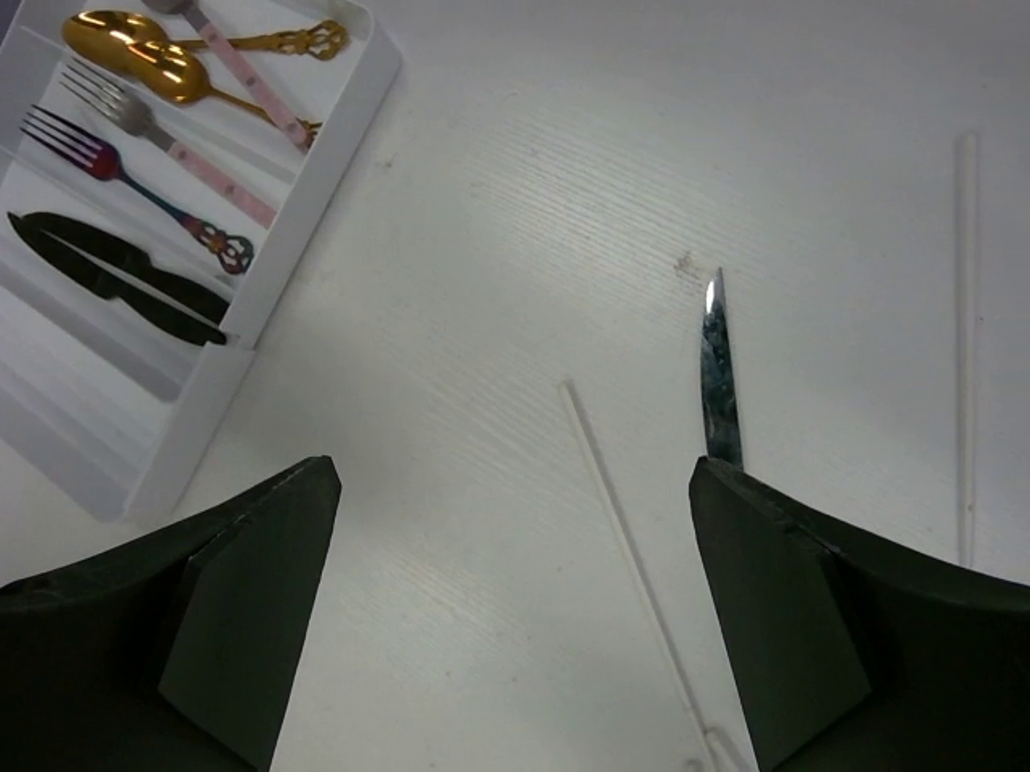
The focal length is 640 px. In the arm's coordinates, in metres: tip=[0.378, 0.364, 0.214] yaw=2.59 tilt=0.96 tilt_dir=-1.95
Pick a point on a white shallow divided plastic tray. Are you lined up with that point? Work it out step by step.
White shallow divided plastic tray: pixel (116, 406)
Spot straight below the gripper: (610, 451)
Error right in the picture ≈ -0.335 m
Error up in the picture ≈ 0.032 m
Picture right, in the arm's axes = (cos(yaw), sin(yaw)) = (cos(2.59), sin(2.59)) = (-0.852, 0.524)
Picture up, in the arm's axes = (-sin(yaw), cos(yaw)) = (-0.524, -0.852)
Move = error right * picture right + error up * picture up = -0.335 * (-0.852, 0.524) + 0.032 * (-0.524, -0.852) = (0.269, -0.203) m
New position = tip + move = (0.378, 0.364) + (0.269, -0.203) = (0.647, 0.161) m
Length of the move = sqrt(0.269^2 + (-0.203)^2) = 0.337 m
Lined up (within 0.02 m)? 0.337 >= 0.02, so no
